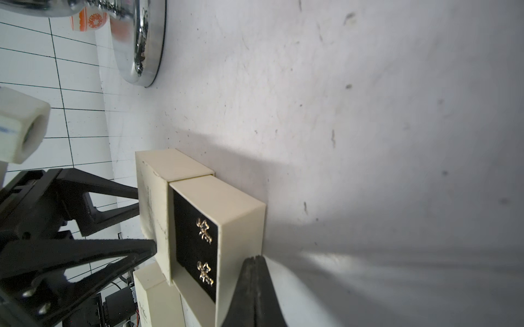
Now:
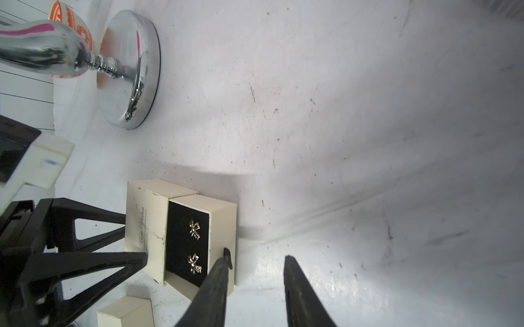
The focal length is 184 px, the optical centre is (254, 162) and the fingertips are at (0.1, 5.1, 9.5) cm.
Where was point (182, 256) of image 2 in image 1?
[192, 255]
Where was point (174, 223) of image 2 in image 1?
[180, 213]
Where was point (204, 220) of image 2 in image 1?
[213, 225]
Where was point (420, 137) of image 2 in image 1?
out of view
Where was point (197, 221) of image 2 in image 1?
[205, 219]
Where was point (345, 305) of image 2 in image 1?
out of view
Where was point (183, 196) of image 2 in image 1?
[190, 179]
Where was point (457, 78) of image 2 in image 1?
out of view
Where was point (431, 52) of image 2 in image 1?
out of view
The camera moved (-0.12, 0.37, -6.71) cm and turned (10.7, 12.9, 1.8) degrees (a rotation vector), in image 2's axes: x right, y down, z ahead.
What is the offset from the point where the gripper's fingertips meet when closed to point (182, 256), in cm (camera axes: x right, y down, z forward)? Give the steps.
In image 1: (192, 255)
Lens distortion: small
Without the rotation = (192, 255) rotated by (-10.7, -12.9, -1.8) degrees = (133, 322)
Parallax in y = 322 - 256 = 66 px
Pixels from centre = 322 - 162 = 160 px
Depth = (focal length * move down - pixels from centre * move ahead) / parallax = (184 * 0.37 - 160 * (-6.71)) / 66 = (68.08 - (-1073.6)) / 66 = 1141.68 / 66 = 17.3 cm
Right of the camera ~ -6.8 cm
Down from the camera ~ 8.3 cm
Offset = (right, down, depth) - fingertips = (-6.8, 8.3, 17.3) - (0.1, 5.1, 9.5) = (-6.9, 3.2, 7.8) cm
If I closed now, would that point be between the fingertips? no
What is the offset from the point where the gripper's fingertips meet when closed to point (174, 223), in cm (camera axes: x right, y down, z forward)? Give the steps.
In image 1: (180, 213)
Lens distortion: small
Without the rotation = (180, 213) rotated by (-10.7, -12.9, -1.8) degrees = (120, 266)
Parallax in x = 120 - 174 = -54 px
Pixels from centre = 120 - 254 = -134 px
Depth = (focal length * move right - pixels from centre * move ahead) / parallax = (184 * (-0.12) - (-134) * (-6.71)) / (-54) = (-22.08 - 899.14) / (-54) = -921.22 / (-54) = 17.1 cm
Right of the camera ~ -7.4 cm
Down from the camera ~ 5.3 cm
Offset = (right, down, depth) - fingertips = (-7.4, 5.3, 17.1) - (0.1, 5.1, 9.5) = (-7.5, 0.2, 7.6) cm
If I closed now, would that point be between the fingertips? no
